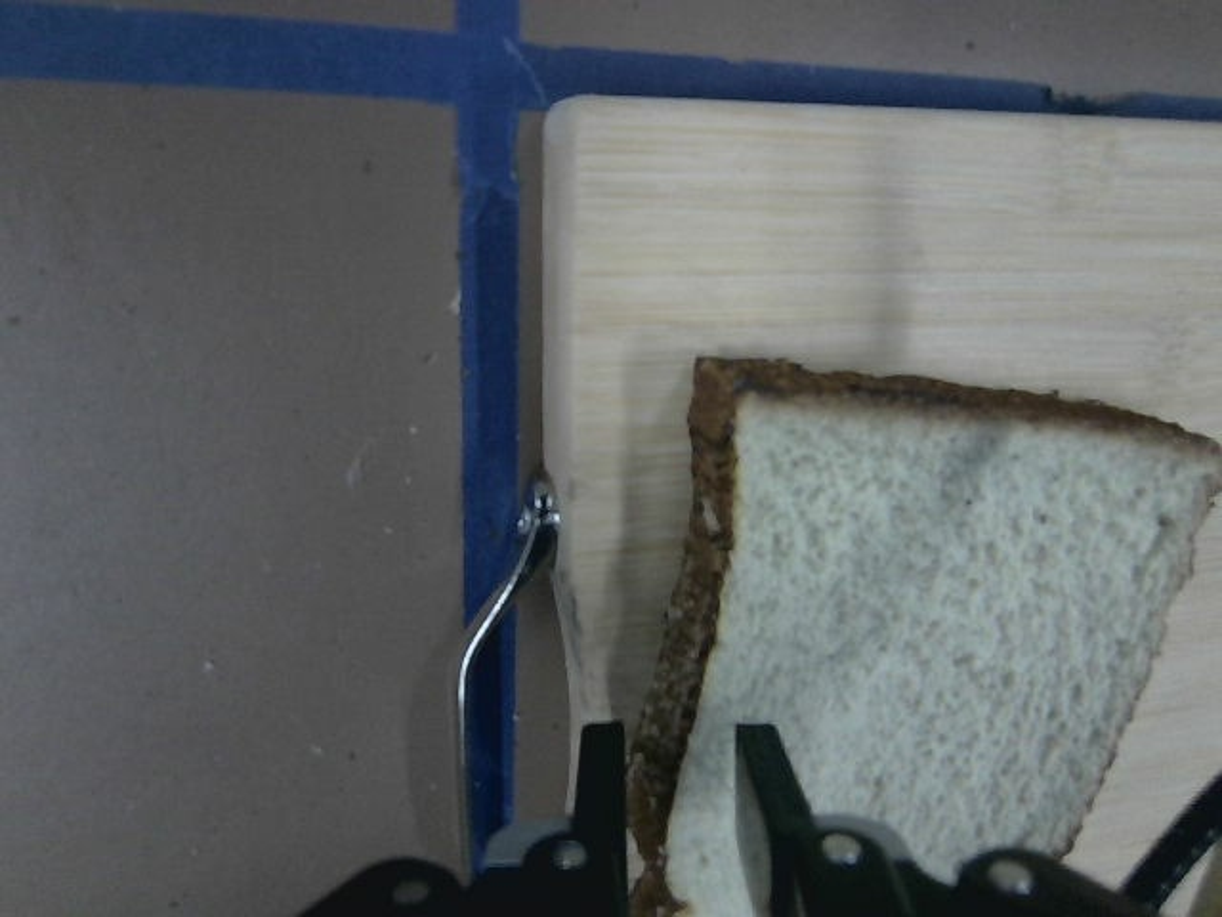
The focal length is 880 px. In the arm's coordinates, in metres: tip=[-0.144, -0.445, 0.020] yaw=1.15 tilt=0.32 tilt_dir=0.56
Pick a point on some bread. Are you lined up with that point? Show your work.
Bread: at (936, 633)
Spot straight below the gripper: (682, 784)
Gap right in the image ≈ 0.044 m
Gap up in the image ≈ 0.029 m
Image right, in the arm's axes = (cos(yaw), sin(yaw)) = (cos(1.15), sin(1.15)) = (0.408, 0.913)
Image up, in the arm's axes = (-sin(yaw), cos(yaw)) = (-0.913, 0.408)
Move = gap right × image right + gap up × image up = 0.044 × (0.408, 0.913) + 0.029 × (-0.913, 0.408) = (-0.009, 0.052) m
New position = tip + move = (-0.144, -0.445) + (-0.009, 0.052) = (-0.153, -0.393) m
Length of the move = √((-0.009)² + 0.052²) = 0.053 m
Lined up (within 0.02 m)? 0.053 ≥ 0.02, so no
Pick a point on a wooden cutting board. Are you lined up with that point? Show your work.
Wooden cutting board: at (802, 230)
Spot straight below the gripper: (682, 784)
Gap right in the image ≈ 0.022 m
Gap up in the image ≈ 0.098 m
Image right, in the arm's axes = (cos(yaw), sin(yaw)) = (cos(1.15), sin(1.15)) = (0.408, 0.913)
Image up, in the arm's axes = (-sin(yaw), cos(yaw)) = (-0.913, 0.408)
Move = gap right × image right + gap up × image up = 0.022 × (0.408, 0.913) + 0.098 × (-0.913, 0.408) = (-0.080, 0.060) m
New position = tip + move = (-0.144, -0.445) + (-0.080, 0.060) = (-0.224, -0.385) m
Length of the move = √((-0.080)² + 0.060²) = 0.100 m
Lined up (within 0.02 m)? 0.100 ≥ 0.02, so no
